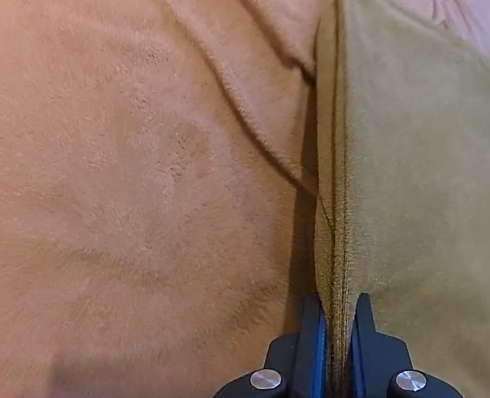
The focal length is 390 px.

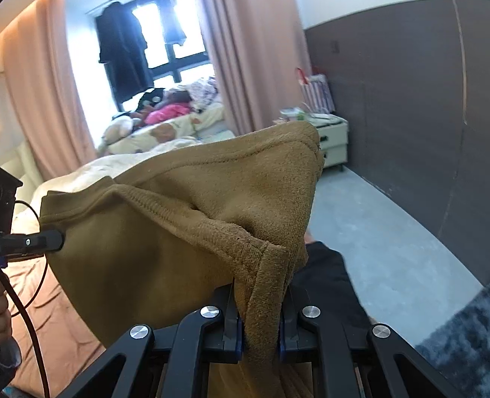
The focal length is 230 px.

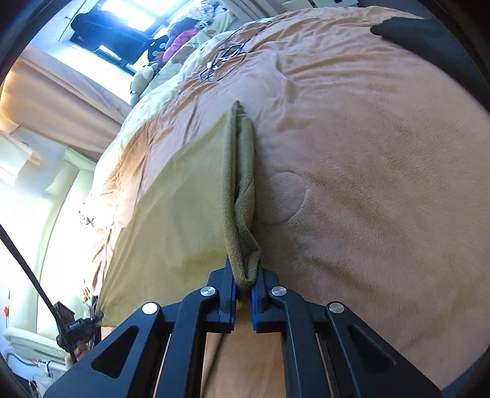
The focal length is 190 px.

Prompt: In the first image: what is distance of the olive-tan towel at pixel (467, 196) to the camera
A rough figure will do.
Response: Around 21 cm.

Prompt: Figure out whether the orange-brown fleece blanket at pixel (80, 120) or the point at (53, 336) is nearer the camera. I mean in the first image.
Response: The nearer one is the point at (53, 336).

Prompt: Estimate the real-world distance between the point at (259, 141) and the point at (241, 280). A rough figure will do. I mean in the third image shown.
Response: They're about 15 cm apart.

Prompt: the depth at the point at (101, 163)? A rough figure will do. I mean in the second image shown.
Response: The point at (101, 163) sits about 137 cm away.

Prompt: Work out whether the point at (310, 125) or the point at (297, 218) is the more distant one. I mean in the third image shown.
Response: The point at (310, 125), it's more distant.

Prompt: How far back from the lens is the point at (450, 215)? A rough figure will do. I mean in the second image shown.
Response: Estimated at 84 cm.

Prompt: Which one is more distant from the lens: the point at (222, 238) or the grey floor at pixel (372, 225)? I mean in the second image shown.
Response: The grey floor at pixel (372, 225) is deeper.

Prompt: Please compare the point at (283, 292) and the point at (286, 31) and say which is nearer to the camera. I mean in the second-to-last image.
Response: The nearer one is the point at (283, 292).

